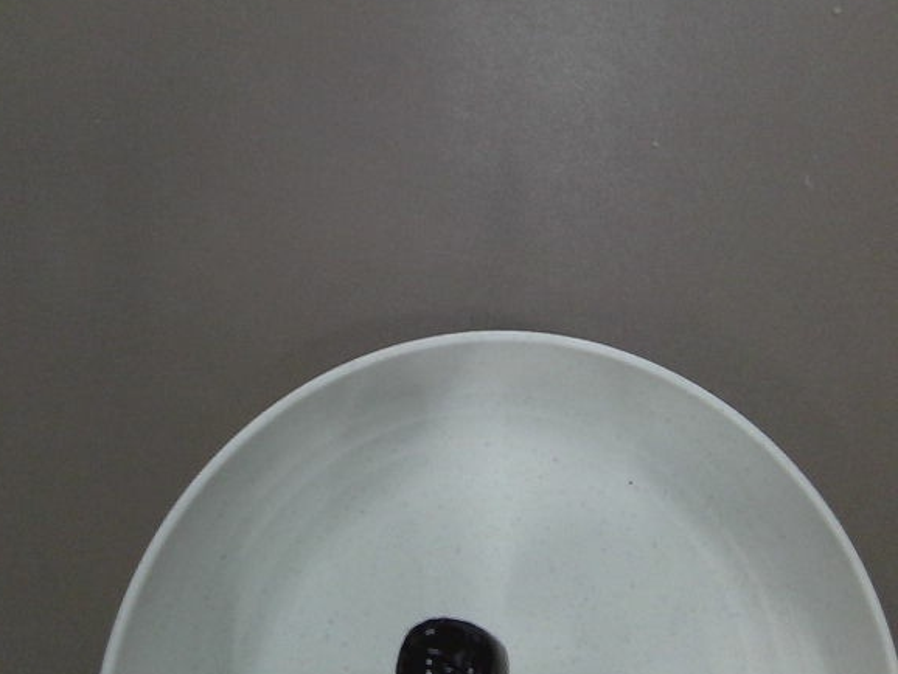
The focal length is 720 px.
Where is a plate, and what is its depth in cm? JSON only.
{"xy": [536, 486], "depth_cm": 20.7}
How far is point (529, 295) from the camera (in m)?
0.22
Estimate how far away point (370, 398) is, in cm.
19.2
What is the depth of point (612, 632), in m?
0.20
